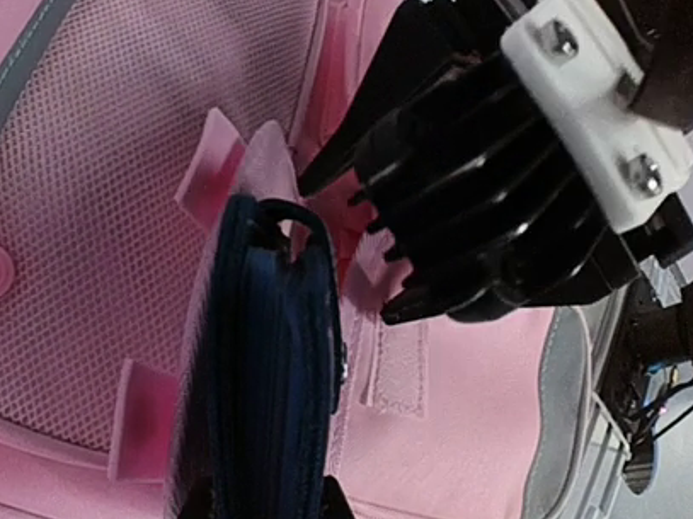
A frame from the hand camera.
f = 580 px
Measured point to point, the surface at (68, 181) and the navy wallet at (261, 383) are 9.7 centimeters apart.
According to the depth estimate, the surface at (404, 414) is 19.6 centimeters from the camera.
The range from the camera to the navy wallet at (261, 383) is 7.6 centimeters.
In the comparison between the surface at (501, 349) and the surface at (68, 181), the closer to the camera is the surface at (68, 181).
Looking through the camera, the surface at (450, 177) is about 8.1 centimeters away.
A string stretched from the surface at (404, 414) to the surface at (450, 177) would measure 13.2 centimeters.
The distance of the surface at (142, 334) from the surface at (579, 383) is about 20.5 centimeters.
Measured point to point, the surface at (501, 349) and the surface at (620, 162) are 15.7 centimeters apart.
